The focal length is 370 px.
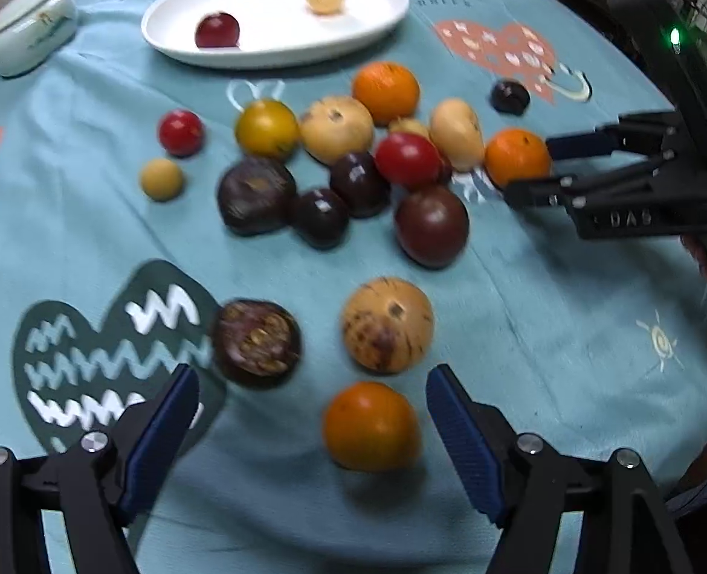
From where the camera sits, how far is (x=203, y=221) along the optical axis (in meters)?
0.19

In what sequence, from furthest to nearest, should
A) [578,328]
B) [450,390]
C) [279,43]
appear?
[279,43] > [578,328] > [450,390]

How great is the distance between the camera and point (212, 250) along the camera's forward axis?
18.5 cm

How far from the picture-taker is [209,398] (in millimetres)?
155

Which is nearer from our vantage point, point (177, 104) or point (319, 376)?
point (319, 376)

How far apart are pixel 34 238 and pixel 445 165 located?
0.860 feet

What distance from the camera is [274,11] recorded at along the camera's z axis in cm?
28.8

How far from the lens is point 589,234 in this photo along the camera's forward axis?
0.478 ft

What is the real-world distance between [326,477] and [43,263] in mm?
203

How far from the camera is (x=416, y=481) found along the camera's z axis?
0.15 metres

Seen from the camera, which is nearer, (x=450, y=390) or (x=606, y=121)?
(x=450, y=390)

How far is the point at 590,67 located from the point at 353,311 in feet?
1.34

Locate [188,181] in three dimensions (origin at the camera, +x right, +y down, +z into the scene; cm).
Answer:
(-9.9, -6.3, 20.2)

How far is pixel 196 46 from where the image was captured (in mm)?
256

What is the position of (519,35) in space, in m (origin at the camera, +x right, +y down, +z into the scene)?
(0.193, -0.271, 0.311)

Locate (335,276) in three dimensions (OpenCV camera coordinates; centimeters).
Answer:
(-0.9, -0.5, 18.6)

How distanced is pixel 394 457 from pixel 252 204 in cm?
13.5

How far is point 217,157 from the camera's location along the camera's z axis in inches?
8.30

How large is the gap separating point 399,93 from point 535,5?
1.202 ft

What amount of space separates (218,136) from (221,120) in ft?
0.05

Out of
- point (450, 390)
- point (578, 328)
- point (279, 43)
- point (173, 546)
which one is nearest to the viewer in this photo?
point (450, 390)

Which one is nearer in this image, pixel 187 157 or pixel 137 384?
pixel 137 384

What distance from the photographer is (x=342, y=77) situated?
0.25 metres
